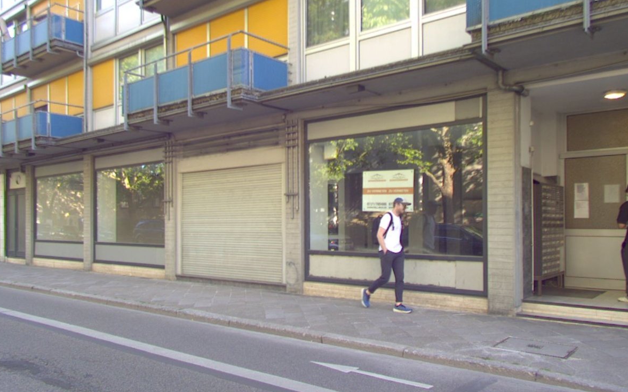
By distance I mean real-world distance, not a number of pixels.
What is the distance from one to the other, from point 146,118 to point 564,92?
7.91 m

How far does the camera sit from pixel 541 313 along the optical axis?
7970mm

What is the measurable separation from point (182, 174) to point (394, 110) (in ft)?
19.1

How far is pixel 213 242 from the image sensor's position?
12054 millimetres

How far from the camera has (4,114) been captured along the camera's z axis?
63.7 ft

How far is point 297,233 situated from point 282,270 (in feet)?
2.93

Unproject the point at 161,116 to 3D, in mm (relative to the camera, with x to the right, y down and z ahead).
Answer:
(-3181, -1615, 10958)

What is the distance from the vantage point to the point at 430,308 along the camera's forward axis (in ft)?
28.7

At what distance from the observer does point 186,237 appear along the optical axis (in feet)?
41.7

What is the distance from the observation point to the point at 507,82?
8152 millimetres

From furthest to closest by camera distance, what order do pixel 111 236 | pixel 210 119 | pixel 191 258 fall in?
pixel 111 236 > pixel 191 258 > pixel 210 119

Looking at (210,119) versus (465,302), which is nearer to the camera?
(465,302)

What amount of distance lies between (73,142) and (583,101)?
12.0 meters

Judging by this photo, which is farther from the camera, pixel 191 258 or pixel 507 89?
pixel 191 258

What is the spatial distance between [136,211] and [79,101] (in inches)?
243

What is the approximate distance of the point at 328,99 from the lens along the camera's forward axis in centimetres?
971

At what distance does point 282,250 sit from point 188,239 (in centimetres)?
299

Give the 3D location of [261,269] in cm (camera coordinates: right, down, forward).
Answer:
(-112, 151, 1117)

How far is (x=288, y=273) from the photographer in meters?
10.5

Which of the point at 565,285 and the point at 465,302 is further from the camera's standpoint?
the point at 565,285

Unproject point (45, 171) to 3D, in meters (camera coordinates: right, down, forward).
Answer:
(-9.10, -0.81, 17.45)

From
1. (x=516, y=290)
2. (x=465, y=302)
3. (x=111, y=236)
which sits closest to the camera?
(x=516, y=290)

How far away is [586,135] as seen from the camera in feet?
32.0
